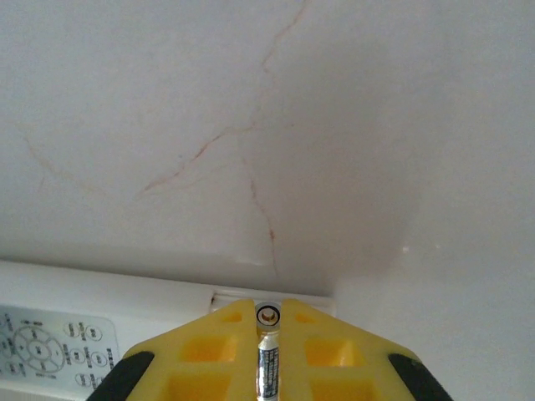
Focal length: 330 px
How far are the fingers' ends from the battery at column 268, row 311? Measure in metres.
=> 0.008 metres
